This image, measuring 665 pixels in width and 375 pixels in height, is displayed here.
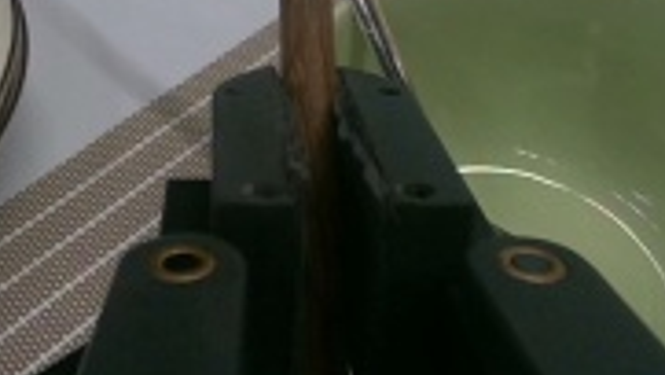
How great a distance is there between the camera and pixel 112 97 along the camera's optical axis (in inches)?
10.39

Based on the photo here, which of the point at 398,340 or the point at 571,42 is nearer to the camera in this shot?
the point at 398,340

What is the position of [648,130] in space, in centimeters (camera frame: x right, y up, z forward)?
(7.8, 1.5, 21.0)

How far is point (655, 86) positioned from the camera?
0.205 m

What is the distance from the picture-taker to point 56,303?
0.217 m

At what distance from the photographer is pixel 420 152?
8.2 centimetres

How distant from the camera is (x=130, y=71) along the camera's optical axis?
27.2 cm

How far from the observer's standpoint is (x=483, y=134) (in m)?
0.221

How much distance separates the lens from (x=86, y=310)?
8.51 inches

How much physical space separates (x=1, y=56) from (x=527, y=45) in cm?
14.9

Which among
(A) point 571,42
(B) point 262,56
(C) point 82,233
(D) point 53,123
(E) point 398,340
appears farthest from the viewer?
(B) point 262,56

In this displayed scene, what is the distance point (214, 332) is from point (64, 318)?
167mm

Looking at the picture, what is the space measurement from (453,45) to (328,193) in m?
0.128

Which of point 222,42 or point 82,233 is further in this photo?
point 222,42

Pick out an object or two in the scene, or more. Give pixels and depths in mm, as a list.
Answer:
- green bowl [652,148]: 211 mm

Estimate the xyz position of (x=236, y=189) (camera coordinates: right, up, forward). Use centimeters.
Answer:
(-0.9, 0.0, 7.5)

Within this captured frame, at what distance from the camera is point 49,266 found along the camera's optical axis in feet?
0.733
